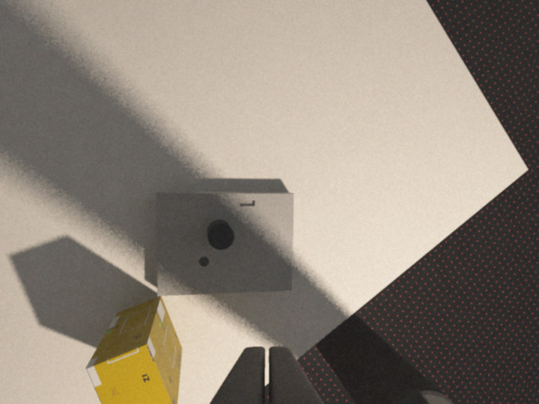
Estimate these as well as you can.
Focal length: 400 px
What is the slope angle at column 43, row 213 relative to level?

0°

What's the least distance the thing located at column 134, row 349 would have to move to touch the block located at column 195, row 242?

0.6 cm

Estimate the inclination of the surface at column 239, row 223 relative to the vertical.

90°

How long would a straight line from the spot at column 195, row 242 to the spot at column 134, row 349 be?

11.8 cm

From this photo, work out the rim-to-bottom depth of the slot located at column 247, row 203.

0.4 cm

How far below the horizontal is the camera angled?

79°

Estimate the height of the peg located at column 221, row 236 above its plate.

3.1 cm

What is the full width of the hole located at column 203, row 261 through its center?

1.0 cm

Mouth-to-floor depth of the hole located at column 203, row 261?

1.2 cm

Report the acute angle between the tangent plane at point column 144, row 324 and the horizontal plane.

90°

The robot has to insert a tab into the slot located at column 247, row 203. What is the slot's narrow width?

0.5 cm

